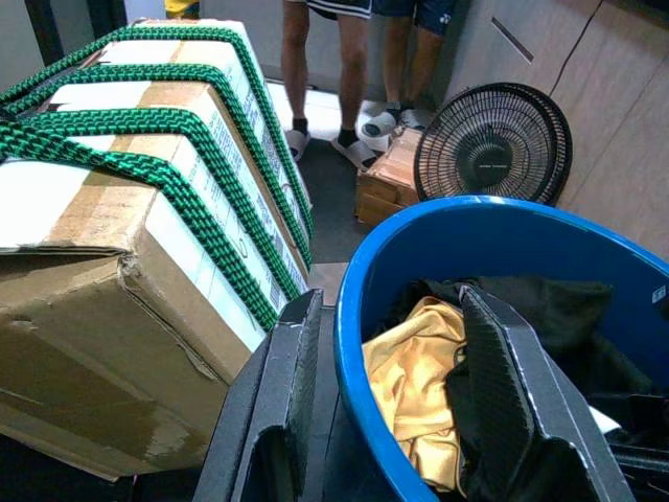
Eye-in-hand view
camera depth of the point at [601, 443]: 7 centimeters
the point at [143, 112]-the point at [14, 341] closer to camera: the point at [14, 341]
the point at [275, 244] z distance from camera: 27 centimeters
